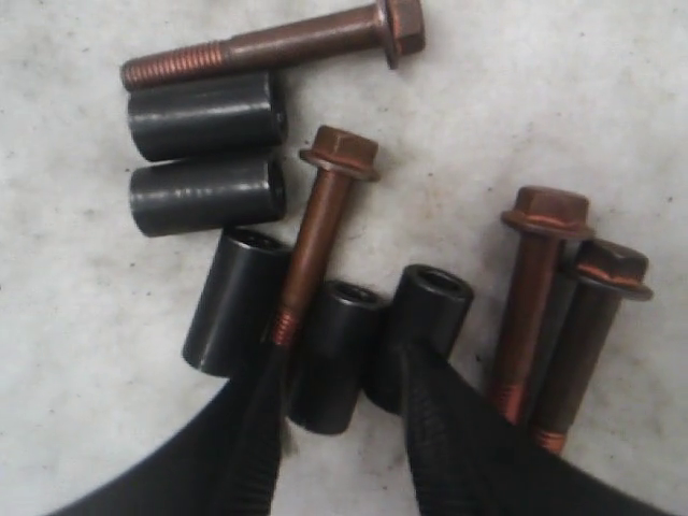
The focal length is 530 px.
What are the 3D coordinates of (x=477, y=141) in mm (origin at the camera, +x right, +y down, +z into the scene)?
(32, -22, 129)

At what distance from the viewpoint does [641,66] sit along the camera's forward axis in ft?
0.41

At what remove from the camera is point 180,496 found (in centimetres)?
6.3

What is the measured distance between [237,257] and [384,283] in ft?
0.12

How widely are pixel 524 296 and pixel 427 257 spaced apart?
0.03 metres

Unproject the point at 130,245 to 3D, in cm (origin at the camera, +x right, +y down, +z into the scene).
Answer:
(-5.6, 0.3, 13.9)

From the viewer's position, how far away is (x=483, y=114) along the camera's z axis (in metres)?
0.13

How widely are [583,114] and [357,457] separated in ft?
0.34

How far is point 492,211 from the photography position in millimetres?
131

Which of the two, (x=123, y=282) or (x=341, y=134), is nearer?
(x=341, y=134)

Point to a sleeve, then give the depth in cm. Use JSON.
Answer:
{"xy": [331, 344], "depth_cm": 12.3}

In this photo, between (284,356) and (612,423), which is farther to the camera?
(612,423)

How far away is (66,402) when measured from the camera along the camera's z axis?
0.15 m

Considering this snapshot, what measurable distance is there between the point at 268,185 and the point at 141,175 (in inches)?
1.19

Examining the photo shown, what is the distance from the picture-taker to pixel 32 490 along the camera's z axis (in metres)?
0.15

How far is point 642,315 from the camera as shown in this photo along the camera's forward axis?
132 millimetres

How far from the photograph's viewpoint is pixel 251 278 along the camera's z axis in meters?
0.12
